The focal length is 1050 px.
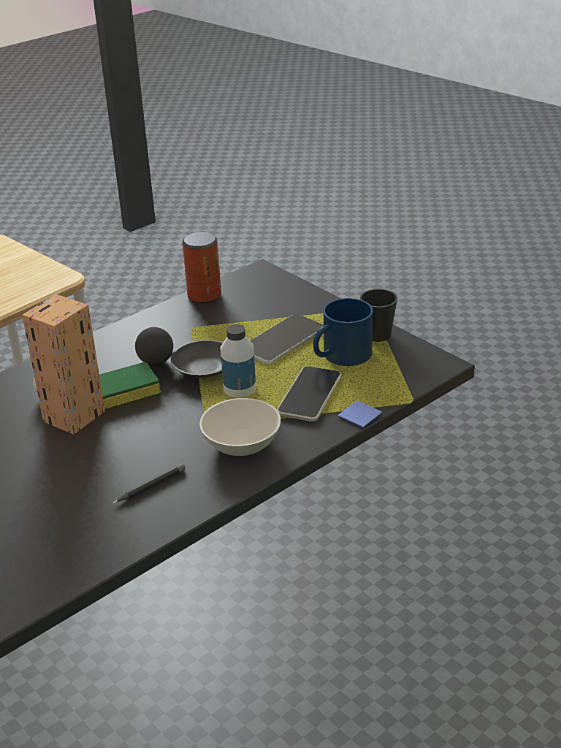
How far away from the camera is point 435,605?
2.312 meters

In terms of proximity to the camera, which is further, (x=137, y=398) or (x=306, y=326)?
(x=306, y=326)

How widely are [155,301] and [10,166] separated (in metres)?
1.443

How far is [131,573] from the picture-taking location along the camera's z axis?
4.662ft

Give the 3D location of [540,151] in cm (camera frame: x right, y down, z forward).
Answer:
(110.6, -94.7, 446.5)

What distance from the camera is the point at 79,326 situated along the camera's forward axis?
5.266 feet

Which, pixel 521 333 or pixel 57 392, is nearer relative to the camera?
pixel 57 392

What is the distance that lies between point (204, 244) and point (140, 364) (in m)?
0.293

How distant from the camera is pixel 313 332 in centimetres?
188.1

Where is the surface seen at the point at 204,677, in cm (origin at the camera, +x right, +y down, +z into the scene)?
(-15.6, 62.8, 216.8)

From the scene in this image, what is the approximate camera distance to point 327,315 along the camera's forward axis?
5.959 ft

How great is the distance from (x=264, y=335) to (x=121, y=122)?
2092mm

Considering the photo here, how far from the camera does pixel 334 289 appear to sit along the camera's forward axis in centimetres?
352.3

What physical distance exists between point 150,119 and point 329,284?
1852mm

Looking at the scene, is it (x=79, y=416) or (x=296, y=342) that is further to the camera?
(x=296, y=342)

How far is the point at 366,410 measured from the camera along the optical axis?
168.5 cm

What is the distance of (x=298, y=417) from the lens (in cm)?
167.3

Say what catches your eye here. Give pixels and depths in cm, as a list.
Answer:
- marker (152, 483): 154.5 cm
- phone (284, 338): 186.8 cm
